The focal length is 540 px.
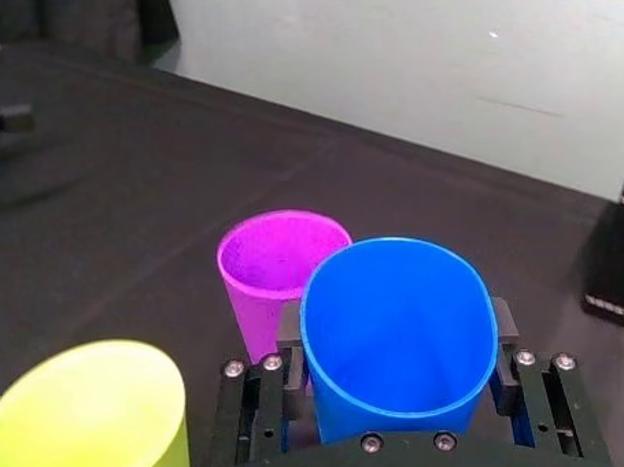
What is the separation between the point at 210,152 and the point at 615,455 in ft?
1.327

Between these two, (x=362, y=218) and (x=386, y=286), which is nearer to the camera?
(x=386, y=286)

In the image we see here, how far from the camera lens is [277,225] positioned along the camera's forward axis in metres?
0.282

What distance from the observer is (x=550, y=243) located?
1.263 ft

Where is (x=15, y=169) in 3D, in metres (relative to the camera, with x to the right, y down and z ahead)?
(-0.265, -0.059, 0.504)

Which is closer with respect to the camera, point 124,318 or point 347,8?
point 124,318

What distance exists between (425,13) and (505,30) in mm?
117

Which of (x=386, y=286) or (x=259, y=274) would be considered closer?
(x=386, y=286)

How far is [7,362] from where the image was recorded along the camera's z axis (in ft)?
1.047

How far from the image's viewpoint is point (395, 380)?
0.684 feet

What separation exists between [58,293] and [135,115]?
0.284 meters

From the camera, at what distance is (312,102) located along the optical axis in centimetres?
94.4

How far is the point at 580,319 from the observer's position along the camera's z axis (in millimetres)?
323

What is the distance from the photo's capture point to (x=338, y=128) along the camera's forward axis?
55.2 centimetres

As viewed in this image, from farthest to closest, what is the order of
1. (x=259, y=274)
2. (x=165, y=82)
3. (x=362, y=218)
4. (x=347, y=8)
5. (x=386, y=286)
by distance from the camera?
(x=347, y=8) > (x=165, y=82) > (x=362, y=218) > (x=259, y=274) > (x=386, y=286)

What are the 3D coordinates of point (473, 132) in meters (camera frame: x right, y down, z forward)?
(0.236, -0.148, 0.764)

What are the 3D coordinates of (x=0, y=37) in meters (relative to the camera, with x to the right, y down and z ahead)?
(-0.452, -0.287, 0.810)

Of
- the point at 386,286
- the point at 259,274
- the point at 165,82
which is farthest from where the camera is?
the point at 165,82

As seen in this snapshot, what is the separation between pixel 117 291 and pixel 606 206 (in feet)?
1.229

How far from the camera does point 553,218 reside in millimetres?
409

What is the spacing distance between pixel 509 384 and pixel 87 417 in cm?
16.2

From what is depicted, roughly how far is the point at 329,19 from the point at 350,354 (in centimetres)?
73.9

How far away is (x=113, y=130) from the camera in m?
0.565
